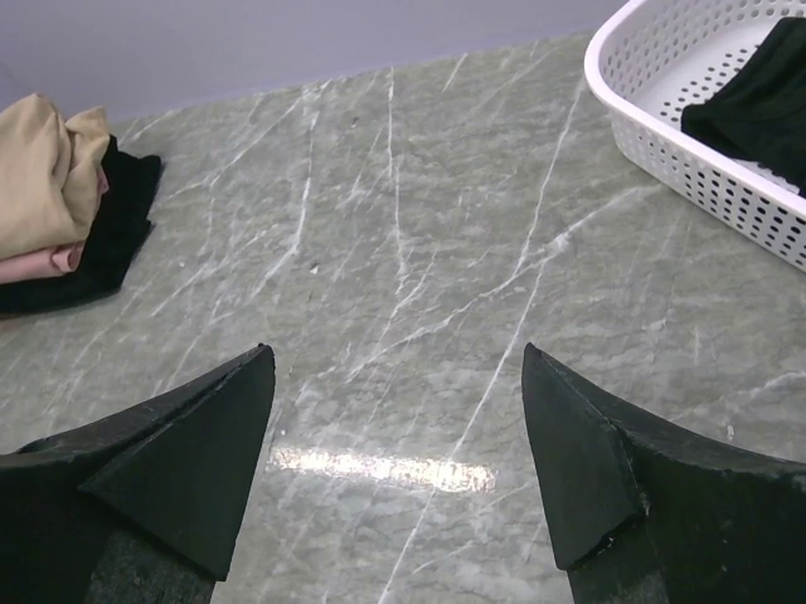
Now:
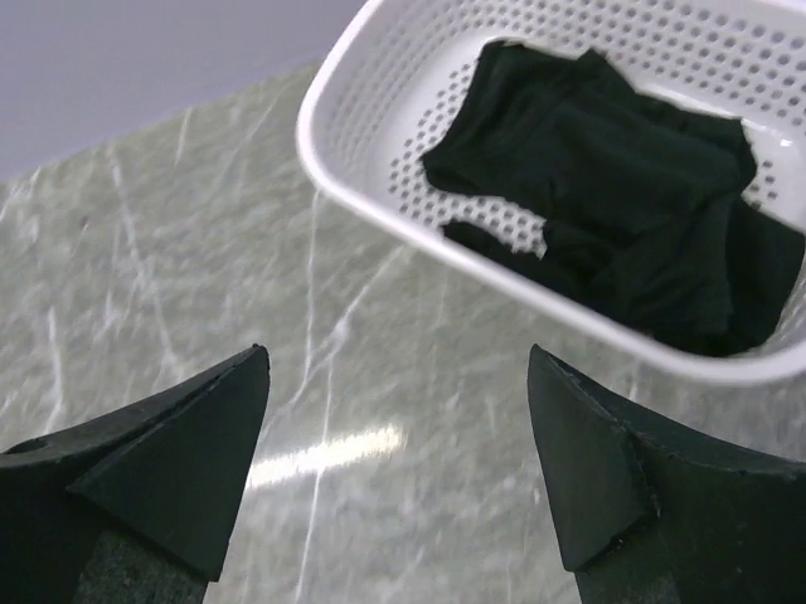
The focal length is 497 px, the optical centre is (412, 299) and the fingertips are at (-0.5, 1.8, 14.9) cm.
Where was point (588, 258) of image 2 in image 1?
out of view
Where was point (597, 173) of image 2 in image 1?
out of view
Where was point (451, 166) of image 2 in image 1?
[715, 119]
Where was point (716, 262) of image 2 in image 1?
out of view
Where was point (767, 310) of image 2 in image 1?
out of view
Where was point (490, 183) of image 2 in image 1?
[749, 142]
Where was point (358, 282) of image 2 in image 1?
[586, 207]
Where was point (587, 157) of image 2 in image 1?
out of view
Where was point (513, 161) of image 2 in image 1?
[780, 128]
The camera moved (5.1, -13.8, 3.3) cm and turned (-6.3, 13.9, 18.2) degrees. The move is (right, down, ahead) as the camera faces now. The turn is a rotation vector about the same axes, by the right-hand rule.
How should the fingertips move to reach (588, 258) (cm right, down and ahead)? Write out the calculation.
In image 1: out of view, so can't triangulate
Estimated depth ≈ 31.1 cm
Right of the camera = (x - centre x) × depth / focal length = (588 - 412) × 31.1 / 497 = 11.0 cm
Down from the camera = (y - centre y) × depth / focal length = (258 - 299) × 31.1 / 497 = -2.6 cm
Offset = (right, down, depth) - fingertips = (11.0, -2.6, 31.1) - (-0.5, 1.8, 14.9) = (11.5, -4.4, 16.2) cm
Between the fingers? no
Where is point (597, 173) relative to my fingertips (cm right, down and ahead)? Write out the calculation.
In image 1: out of view, so can't triangulate
Estimated depth ≈ 33.0 cm
Right of the camera = (x - centre x) × depth / focal length = (597 - 412) × 33.0 / 497 = 12.3 cm
Down from the camera = (y - centre y) × depth / focal length = (173 - 299) × 33.0 / 497 = -8.4 cm
Offset = (right, down, depth) - fingertips = (12.3, -8.4, 33.0) - (-0.5, 1.8, 14.9) = (12.8, -10.2, 18.1) cm
Between the fingers? no
